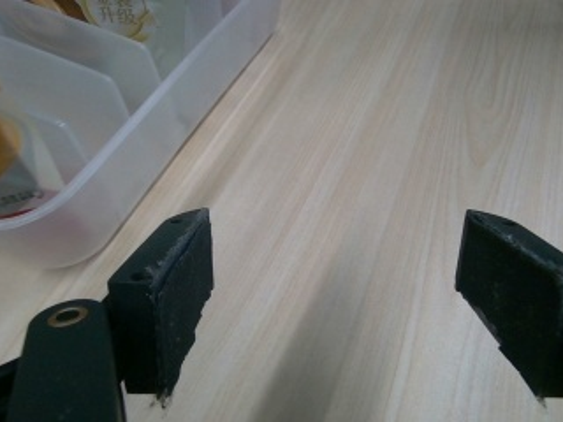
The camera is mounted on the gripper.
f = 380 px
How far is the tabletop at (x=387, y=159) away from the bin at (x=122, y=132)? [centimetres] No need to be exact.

Roughly 13 centimetres

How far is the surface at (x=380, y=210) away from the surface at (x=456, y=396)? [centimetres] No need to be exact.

Roughly 9 centimetres

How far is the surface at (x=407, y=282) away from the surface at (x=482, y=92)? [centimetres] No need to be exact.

Roughly 15 centimetres

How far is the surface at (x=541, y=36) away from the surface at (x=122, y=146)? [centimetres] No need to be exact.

Roughly 31 centimetres

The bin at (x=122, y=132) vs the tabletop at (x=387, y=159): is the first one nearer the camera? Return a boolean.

True

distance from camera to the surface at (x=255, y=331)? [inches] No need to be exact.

Roughly 6 inches

